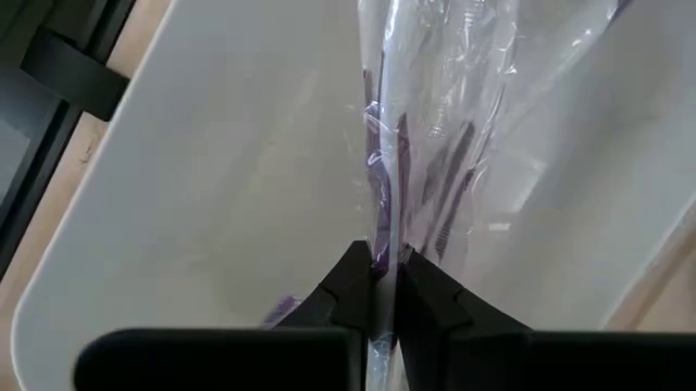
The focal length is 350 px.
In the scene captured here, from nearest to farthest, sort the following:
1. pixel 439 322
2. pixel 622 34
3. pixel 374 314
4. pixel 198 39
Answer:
pixel 439 322
pixel 374 314
pixel 622 34
pixel 198 39

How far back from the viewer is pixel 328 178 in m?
0.161

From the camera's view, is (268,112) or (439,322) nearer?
(439,322)

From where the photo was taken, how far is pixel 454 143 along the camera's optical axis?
128mm

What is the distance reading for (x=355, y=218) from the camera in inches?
6.24

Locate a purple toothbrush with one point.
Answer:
(383,206)

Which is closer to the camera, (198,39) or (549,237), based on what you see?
(549,237)

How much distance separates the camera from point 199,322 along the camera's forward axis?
176 millimetres

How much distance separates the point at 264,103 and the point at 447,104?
8.6cm

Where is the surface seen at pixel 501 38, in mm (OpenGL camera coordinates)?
(59, 60, -134)

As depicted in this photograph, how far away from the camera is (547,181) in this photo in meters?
0.142

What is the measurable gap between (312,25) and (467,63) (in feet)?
0.244

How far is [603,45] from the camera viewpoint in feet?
0.452

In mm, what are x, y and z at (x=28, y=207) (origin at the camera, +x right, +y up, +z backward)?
(-175, -6, -192)

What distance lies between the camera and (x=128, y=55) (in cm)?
18.0

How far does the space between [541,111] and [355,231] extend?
9.1cm

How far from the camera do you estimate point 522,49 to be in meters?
0.136

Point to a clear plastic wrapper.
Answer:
[435, 121]

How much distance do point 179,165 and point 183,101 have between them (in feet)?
0.105
